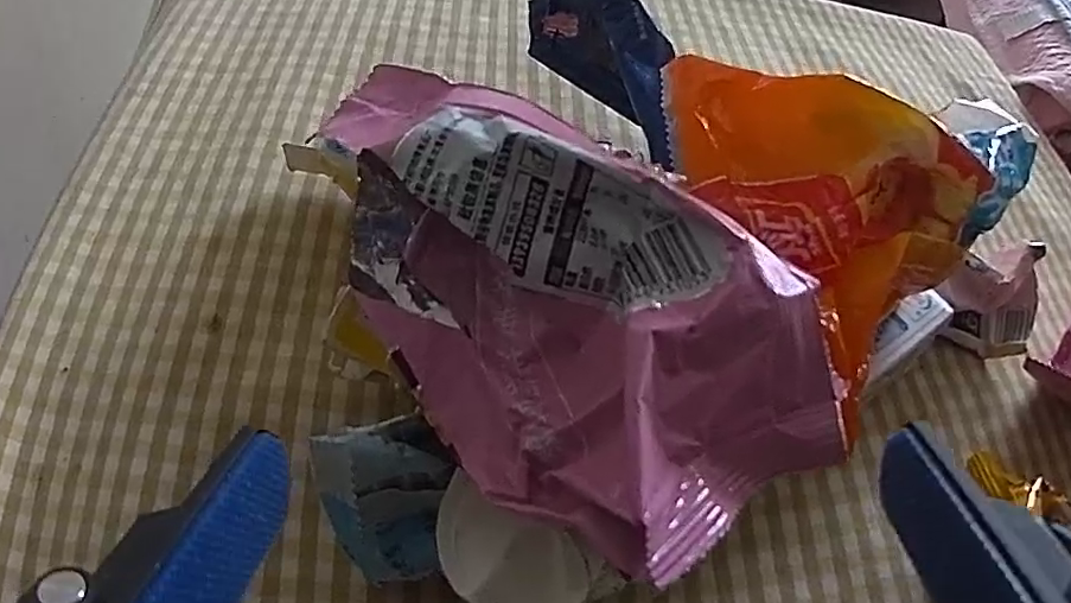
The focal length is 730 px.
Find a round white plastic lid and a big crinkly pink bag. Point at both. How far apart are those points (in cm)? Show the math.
Round white plastic lid: at (504, 567), depth ≈ 14.7 cm
Big crinkly pink bag: at (593, 360), depth ≈ 13.5 cm
Offset across the image ≈ 5.4 cm
Depth offset = 14.7 − 13.5 = 1.2 cm
Distance = √(offset across the image² + depth offset²) = √(5.4² + 1.2²) = 5.5 cm
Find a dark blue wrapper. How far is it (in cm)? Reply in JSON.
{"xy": [593, 39], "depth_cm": 29.0}
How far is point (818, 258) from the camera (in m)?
0.182
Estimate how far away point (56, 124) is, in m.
0.507
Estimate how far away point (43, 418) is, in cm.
18.3
